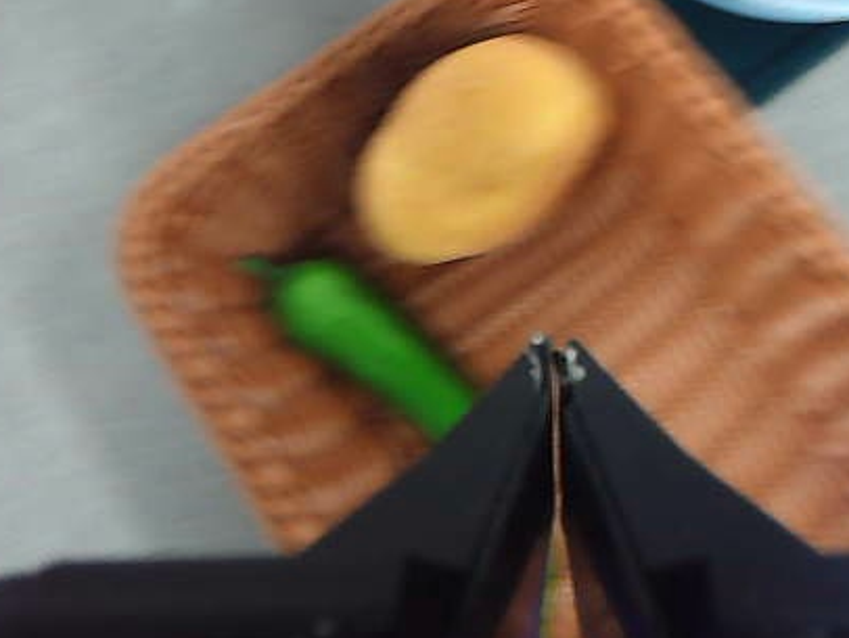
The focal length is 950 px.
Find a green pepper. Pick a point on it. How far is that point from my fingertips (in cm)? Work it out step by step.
Where the fingertips would meet: pixel (554, 373), depth ~ 13.3 cm
Green pepper: pixel (333, 314), depth ~ 32.9 cm
Ahead = object depth - fingertip depth = 32.9 - 13.3 = 19.6 cm
Right of the fingertips ~ -7.7 cm
Down from the fingertips ~ 1.9 cm
Distance = sqrt(ahead**2 + right**2 + down**2) = sqrt(19.6**2 + (-7.7)**2 + 1.9**2) = 21.1 cm
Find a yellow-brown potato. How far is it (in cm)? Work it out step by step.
Position in the image: (490, 132)
Opposite edges: (379, 247), (574, 52)
Apparent size = sqrt((574 - 379)**2 + (247 - 52)**2) = 276 px
True size ~ 9.5 cm
Depth = focal length * true size / apparent size = 950 * 9.5 / 276 = 32.7 cm
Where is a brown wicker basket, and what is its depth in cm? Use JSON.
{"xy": [703, 275], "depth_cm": 35.0}
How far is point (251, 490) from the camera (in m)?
0.294
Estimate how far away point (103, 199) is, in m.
0.391
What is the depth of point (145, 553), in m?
0.354
